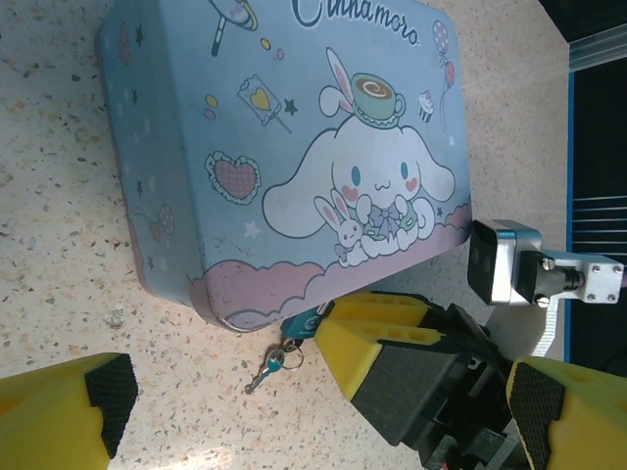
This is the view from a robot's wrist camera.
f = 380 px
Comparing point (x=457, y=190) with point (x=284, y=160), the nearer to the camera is point (x=284, y=160).
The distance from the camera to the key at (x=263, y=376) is 214 mm.
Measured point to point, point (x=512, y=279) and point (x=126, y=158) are 188 mm apart.
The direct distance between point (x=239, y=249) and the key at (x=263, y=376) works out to 120 mm.
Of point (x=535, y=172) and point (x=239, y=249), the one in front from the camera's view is point (x=239, y=249).
